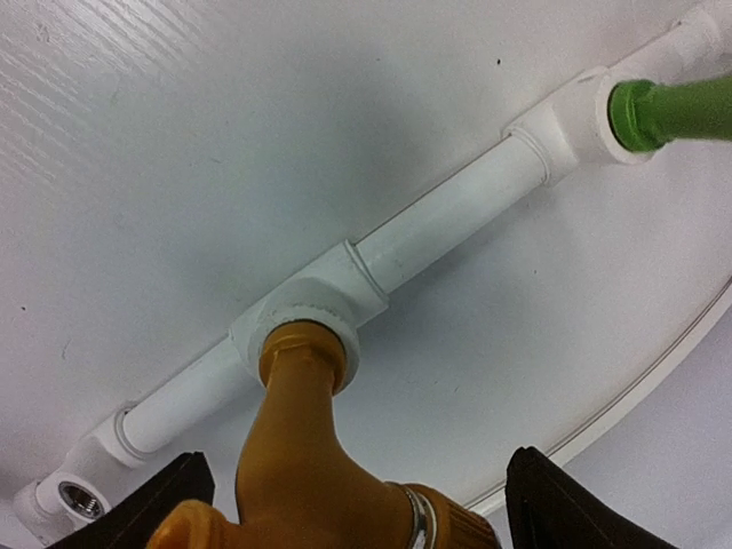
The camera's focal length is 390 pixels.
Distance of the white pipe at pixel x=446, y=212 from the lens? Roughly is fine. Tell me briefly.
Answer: The camera sees the white pipe at pixel x=446, y=212 at a depth of 0.15m.
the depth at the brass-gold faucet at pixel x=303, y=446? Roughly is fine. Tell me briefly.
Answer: From the lens, the brass-gold faucet at pixel x=303, y=446 is about 0.08m away.
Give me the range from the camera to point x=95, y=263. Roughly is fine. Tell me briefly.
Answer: The distance from the camera to point x=95, y=263 is 0.14m.
